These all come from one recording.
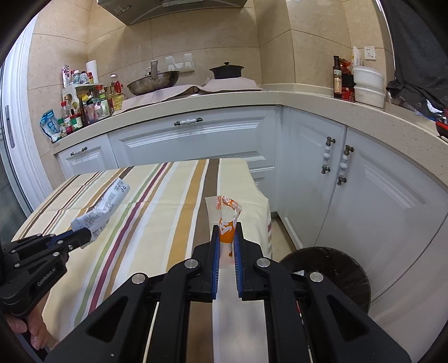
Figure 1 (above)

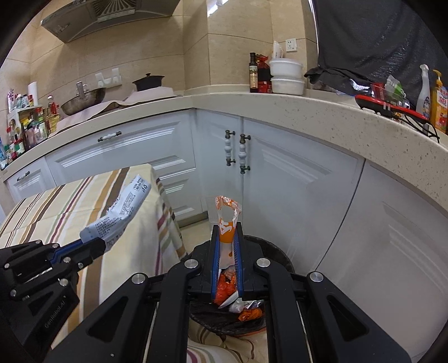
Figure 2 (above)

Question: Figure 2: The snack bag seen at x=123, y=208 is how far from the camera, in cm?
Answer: Approx. 15.9 centimeters

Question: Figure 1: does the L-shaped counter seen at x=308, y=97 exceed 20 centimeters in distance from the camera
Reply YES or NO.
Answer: YES

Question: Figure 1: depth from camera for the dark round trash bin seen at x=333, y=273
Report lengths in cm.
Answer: Approx. 36.7 centimeters

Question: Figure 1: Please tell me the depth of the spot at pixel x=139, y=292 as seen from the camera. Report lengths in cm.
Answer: Approx. 5.4 centimeters

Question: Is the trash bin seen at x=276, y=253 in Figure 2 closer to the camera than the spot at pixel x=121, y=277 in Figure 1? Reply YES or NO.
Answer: NO

